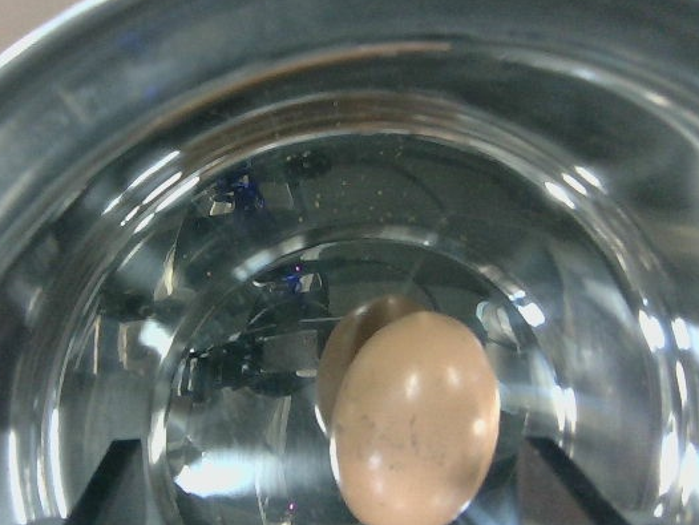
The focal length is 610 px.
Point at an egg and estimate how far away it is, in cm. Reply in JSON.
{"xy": [416, 415], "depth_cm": 14.7}
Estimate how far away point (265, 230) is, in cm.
18.6
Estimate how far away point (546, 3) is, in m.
0.107
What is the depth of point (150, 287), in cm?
17.6
